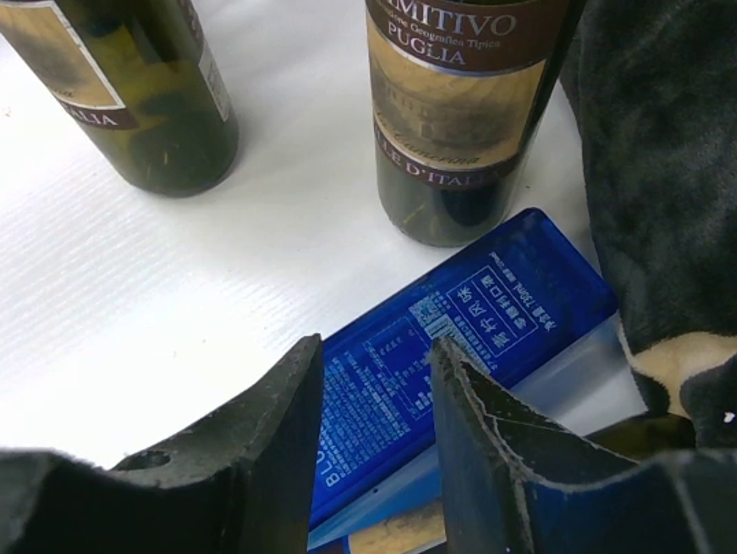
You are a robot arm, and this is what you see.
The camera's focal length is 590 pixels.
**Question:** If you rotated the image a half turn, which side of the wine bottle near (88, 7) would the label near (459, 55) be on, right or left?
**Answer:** Left.

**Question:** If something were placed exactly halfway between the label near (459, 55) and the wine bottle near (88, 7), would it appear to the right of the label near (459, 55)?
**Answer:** No.

